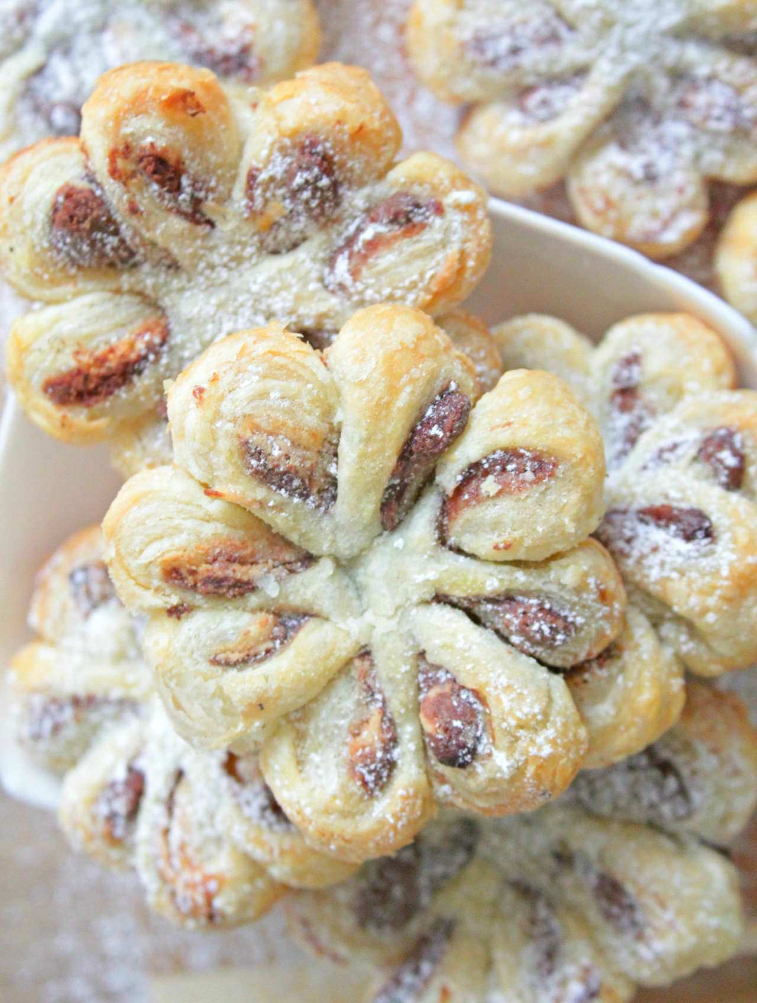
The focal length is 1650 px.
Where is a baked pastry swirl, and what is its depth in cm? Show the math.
Pixel: (372, 573)
Endpoints: (248, 333), (492, 811)
Apparent size = sqrt((492 - 248)^2 + (811 - 333)^2) = 537 px
Real size: about 9.5 cm
Depth = focal length * real size / apparent size = 1650 * 9.5 / 537 = 29.2 cm
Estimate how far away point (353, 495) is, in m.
0.29
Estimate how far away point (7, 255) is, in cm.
31.0
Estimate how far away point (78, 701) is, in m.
0.36
